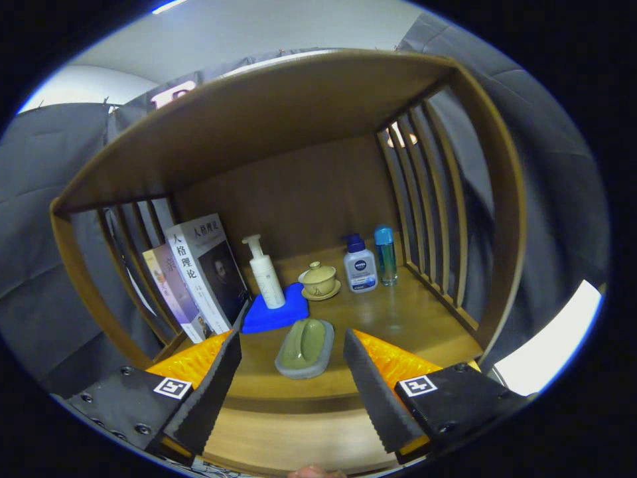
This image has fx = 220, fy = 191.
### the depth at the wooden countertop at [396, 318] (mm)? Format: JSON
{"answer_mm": 321}

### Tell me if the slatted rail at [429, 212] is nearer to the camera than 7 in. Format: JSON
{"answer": false}

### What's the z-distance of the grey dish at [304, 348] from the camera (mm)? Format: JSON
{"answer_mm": 250}

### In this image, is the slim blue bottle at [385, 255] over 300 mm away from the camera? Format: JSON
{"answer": true}

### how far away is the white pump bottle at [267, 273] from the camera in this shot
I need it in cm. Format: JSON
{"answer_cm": 40.7}

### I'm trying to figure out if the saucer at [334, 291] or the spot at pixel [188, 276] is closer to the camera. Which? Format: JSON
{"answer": "spot at pixel [188, 276]"}

